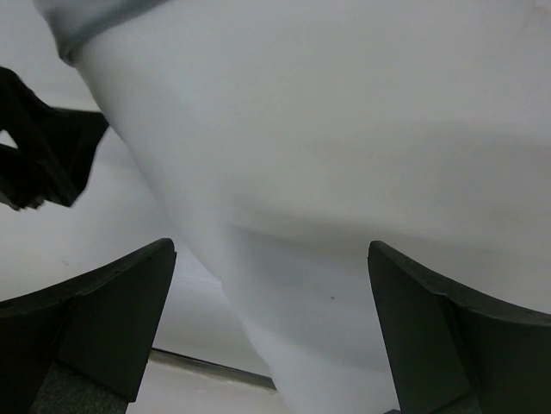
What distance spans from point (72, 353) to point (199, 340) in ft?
1.184

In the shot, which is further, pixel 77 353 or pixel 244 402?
pixel 244 402

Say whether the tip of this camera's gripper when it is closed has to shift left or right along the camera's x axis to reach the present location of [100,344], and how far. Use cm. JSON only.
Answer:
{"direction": "left", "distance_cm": 4.4}

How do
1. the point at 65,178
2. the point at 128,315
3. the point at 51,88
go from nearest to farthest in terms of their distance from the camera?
the point at 128,315 < the point at 65,178 < the point at 51,88

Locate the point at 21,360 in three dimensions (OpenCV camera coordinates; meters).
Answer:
(-0.050, 0.030, 0.064)

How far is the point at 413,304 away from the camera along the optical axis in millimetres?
98

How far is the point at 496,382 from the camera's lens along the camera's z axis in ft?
0.202

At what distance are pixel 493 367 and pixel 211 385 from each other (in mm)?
420

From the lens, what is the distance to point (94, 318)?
88mm

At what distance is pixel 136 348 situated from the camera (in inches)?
4.43

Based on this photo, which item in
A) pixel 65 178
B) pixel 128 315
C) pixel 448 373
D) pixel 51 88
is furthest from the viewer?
pixel 51 88

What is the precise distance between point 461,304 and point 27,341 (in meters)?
0.093

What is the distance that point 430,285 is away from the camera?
9.3 centimetres

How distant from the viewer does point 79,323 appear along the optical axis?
8.1cm

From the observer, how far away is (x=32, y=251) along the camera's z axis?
0.426 meters

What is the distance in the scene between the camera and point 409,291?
0.102 m

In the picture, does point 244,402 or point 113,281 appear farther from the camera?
point 244,402

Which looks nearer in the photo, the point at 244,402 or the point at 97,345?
the point at 97,345

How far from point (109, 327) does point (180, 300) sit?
13.01 inches

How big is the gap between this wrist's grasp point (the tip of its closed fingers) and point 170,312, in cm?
31.5

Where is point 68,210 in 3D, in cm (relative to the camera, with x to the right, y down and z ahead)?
(-26.3, 0.7, 41.0)

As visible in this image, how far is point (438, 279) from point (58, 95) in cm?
44.4

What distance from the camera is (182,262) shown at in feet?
1.309

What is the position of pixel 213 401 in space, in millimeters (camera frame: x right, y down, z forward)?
(-87, 243, 415)

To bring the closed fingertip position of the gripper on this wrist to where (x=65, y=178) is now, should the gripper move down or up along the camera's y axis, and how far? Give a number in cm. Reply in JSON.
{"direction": "up", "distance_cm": 3.7}

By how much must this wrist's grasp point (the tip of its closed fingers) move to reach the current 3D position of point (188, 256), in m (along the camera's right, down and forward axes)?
(-0.106, 0.042, 0.248)

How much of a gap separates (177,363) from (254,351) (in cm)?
9.9
